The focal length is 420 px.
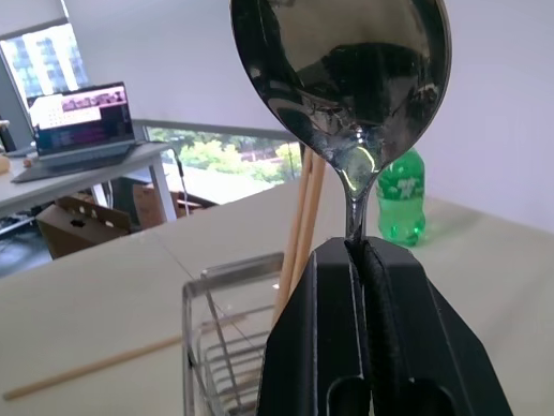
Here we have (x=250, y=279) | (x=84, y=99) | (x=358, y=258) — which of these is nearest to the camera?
(x=358, y=258)

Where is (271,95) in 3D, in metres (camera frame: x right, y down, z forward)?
(-0.001, -0.029, 0.112)

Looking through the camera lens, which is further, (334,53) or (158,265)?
(158,265)

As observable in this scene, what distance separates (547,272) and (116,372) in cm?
45.4

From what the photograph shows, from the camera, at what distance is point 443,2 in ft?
0.315

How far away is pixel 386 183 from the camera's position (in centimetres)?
51.8

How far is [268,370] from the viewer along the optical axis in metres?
0.061

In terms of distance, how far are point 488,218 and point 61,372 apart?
0.545m

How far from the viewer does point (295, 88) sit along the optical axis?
0.110 m

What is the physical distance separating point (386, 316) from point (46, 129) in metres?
1.639

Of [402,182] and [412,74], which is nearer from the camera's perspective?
[412,74]

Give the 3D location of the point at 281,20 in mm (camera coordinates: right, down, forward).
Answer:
(1, -46, 105)

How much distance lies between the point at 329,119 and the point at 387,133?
1.5 centimetres

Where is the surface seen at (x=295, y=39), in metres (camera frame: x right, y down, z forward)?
(0.005, -0.042, 0.106)

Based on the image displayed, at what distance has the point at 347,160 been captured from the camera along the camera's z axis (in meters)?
0.109

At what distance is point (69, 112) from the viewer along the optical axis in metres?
1.466

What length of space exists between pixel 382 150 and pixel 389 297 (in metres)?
0.049

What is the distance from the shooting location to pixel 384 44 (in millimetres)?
102

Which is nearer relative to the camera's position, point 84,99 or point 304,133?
point 304,133

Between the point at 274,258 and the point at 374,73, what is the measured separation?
0.583 feet

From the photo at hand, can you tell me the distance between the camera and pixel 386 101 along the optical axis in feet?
0.344

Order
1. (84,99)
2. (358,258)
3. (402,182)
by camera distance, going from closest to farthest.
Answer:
(358,258) → (402,182) → (84,99)

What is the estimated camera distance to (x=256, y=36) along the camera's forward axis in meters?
0.108
